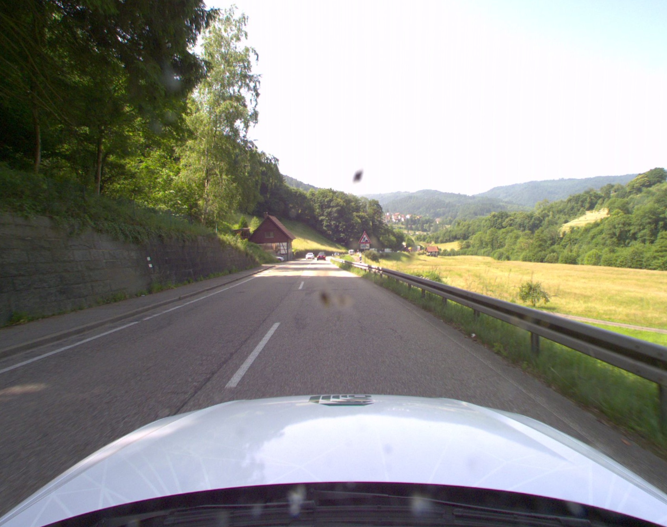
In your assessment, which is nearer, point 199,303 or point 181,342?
point 181,342

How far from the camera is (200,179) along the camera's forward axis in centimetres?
3525

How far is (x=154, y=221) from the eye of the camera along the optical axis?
16.1 m

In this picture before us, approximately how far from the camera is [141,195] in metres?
27.4

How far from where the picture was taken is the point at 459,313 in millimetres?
7908

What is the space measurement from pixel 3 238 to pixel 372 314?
8.25 m

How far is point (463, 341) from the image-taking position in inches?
249

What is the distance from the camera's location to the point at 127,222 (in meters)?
13.6

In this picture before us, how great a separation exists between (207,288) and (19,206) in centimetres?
786

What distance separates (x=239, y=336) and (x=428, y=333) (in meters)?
3.46

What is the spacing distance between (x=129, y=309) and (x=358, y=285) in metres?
9.68

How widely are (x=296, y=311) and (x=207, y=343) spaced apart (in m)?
3.71

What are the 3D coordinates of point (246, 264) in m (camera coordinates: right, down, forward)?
(-7.79, 0.03, 34.04)

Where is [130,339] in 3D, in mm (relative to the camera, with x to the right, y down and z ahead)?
(-3679, 1348, 6986)

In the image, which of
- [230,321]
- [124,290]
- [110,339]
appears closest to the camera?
[110,339]

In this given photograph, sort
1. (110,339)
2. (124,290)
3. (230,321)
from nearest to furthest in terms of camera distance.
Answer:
(110,339) → (230,321) → (124,290)

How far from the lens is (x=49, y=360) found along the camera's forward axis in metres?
5.67

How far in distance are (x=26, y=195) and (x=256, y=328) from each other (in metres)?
7.07

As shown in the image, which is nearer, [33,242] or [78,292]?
[33,242]

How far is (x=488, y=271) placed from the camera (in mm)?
7749

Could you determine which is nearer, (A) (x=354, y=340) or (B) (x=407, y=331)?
(A) (x=354, y=340)

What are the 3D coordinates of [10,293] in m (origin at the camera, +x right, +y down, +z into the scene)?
(-6.80, 0.61, 8.08)

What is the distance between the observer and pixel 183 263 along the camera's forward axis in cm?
1811
